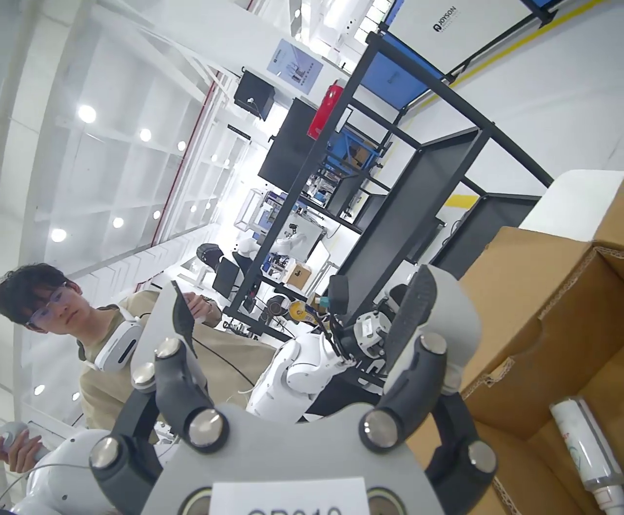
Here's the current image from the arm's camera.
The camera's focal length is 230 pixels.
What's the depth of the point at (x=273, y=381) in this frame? 44.1 cm.
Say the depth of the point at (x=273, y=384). 43.9 cm.
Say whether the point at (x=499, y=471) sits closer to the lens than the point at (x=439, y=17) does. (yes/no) Yes.
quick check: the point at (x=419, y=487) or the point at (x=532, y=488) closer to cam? The point at (x=419, y=487).
